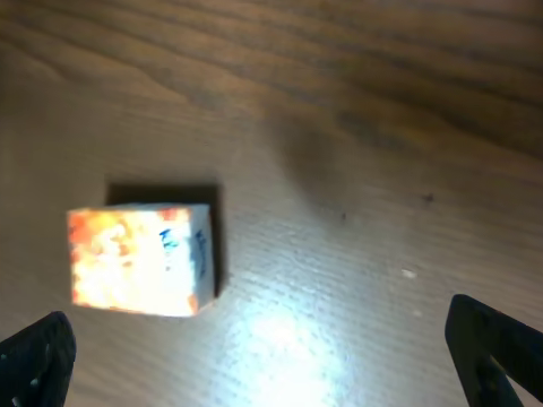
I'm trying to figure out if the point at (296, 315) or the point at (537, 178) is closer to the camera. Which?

The point at (537, 178)

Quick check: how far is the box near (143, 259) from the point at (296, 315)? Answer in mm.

81 mm

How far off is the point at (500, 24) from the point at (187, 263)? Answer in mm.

168 mm

